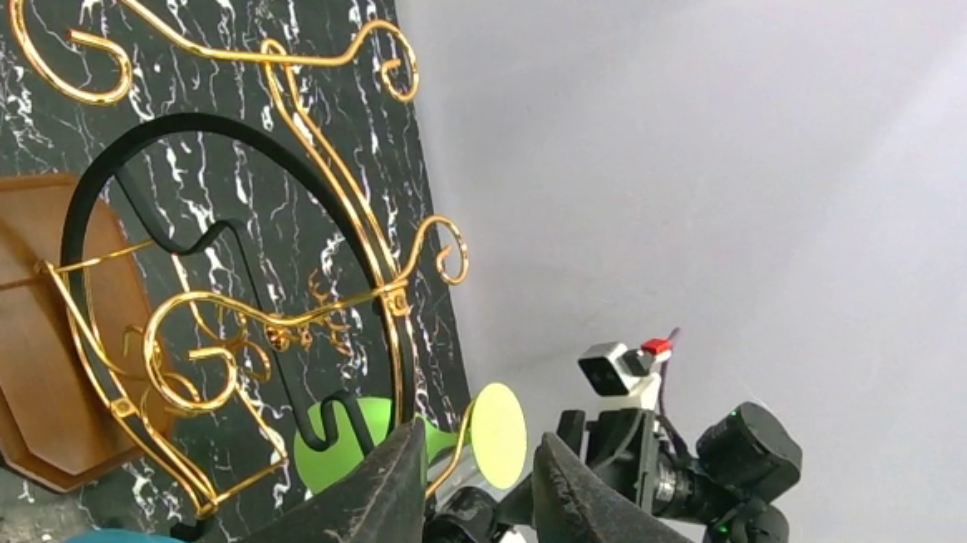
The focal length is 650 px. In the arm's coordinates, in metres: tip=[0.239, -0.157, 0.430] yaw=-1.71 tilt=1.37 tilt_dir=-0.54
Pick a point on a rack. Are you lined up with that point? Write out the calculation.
Rack: pixel (401, 352)
Where the gripper would land if lowered straight down: left of the image
Offset right in the image ≈ 0.140 m
Offset up in the image ≈ 0.068 m
Image right, in the arm's axes = (cos(yaw), sin(yaw)) = (cos(-1.71), sin(-1.71)) = (-0.139, -0.990)
Image up, in the arm's axes = (-sin(yaw), cos(yaw)) = (0.990, -0.139)
Move = offset right * image right + offset up * image up = 0.140 * (-0.139, -0.990) + 0.068 * (0.990, -0.139) = (0.048, -0.148) m
New position = tip + move = (0.239, -0.157) + (0.048, -0.148) = (0.287, -0.305) m
Distance to move = sqrt(0.048^2 + (-0.148)^2) = 0.156 m
Lined up (within 0.02 m)? 0.156 >= 0.02, so no
